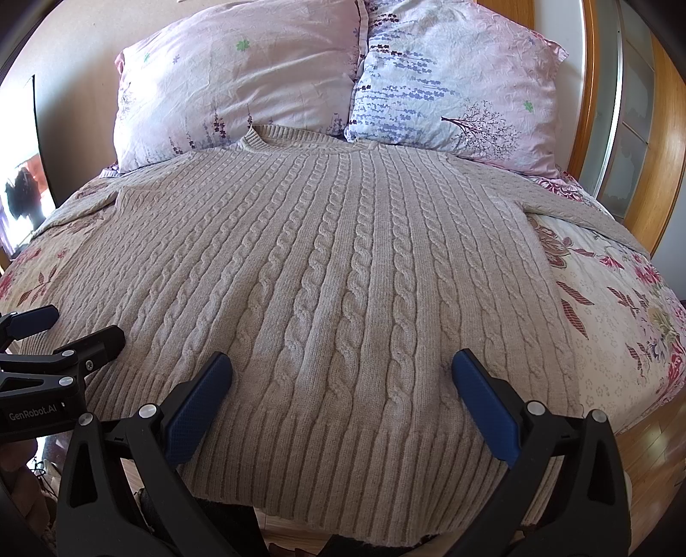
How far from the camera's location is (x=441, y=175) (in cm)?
29.1

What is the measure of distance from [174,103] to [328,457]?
20.56 inches

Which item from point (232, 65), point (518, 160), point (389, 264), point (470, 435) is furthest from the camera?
point (518, 160)

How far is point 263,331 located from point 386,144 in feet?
1.21

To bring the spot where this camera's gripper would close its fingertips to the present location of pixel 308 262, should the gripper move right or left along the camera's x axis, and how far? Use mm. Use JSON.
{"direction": "left", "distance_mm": 21}

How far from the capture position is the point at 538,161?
336mm

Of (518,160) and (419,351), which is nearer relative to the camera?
(419,351)

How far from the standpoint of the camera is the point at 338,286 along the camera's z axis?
0.459 ft

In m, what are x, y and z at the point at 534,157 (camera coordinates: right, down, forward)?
(0.332, -0.209, 0.331)

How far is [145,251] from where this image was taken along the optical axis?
0.17 m

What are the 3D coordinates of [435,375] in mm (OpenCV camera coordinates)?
(40, 41, 102)

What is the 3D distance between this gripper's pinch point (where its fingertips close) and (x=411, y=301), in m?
0.04

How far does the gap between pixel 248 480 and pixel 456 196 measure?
10.91 inches

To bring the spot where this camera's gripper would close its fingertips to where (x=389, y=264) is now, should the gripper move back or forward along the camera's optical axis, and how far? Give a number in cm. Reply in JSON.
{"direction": "forward", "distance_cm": 2.5}

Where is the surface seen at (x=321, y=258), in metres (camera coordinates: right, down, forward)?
(-0.013, -0.012, 0.159)

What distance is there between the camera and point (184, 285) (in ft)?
0.46

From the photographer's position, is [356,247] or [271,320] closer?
[271,320]

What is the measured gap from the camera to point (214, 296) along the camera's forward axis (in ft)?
0.44

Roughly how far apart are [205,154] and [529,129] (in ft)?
1.80

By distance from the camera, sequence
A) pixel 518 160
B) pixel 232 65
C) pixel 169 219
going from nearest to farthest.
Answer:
pixel 169 219 < pixel 232 65 < pixel 518 160

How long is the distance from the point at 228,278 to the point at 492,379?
0.463 feet

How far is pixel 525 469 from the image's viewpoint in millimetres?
37

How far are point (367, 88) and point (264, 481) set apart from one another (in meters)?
0.48

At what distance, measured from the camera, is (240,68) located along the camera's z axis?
30.2 cm

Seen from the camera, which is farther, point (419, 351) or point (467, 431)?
point (419, 351)

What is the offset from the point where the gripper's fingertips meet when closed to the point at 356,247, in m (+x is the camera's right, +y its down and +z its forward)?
(0.007, -0.056, 0.038)

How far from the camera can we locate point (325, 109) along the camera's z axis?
0.37 meters
